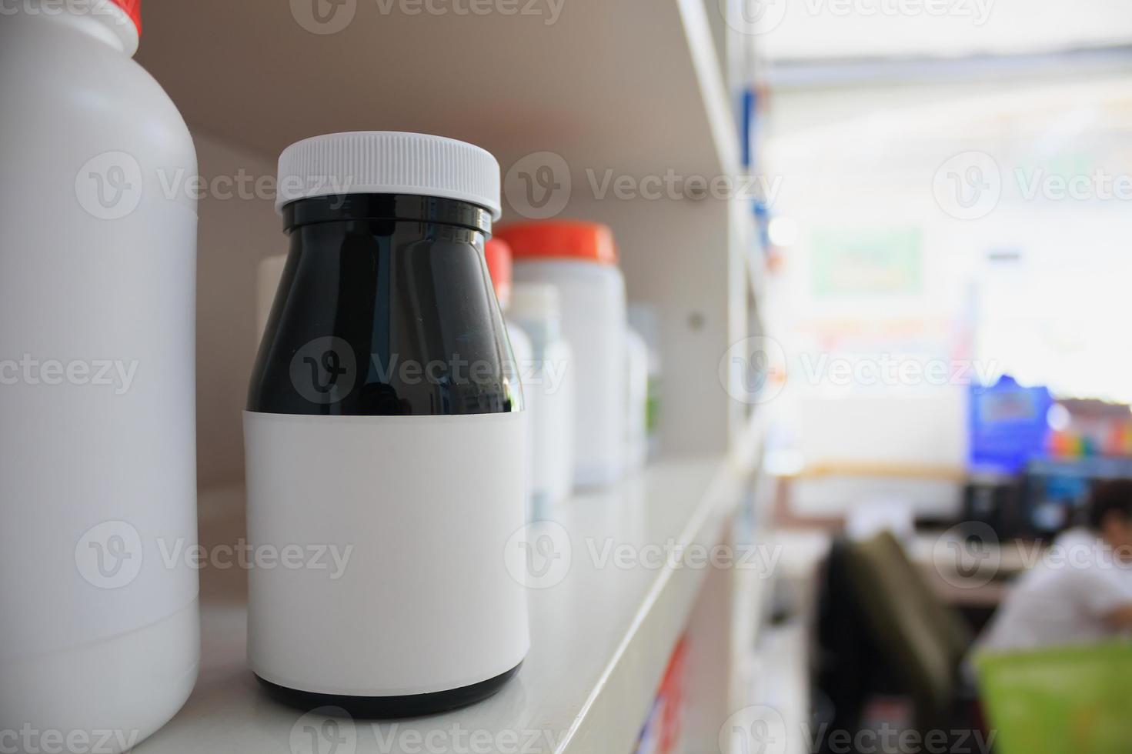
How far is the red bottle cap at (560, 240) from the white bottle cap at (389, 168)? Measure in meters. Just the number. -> 0.251
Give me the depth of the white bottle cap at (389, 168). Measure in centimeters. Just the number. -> 28.6
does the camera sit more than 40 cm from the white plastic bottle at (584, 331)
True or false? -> True
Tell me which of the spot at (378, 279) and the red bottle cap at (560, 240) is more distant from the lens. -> red bottle cap at (560, 240)
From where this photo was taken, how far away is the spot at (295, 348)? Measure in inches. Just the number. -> 11.3
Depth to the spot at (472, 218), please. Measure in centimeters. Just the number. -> 29.8
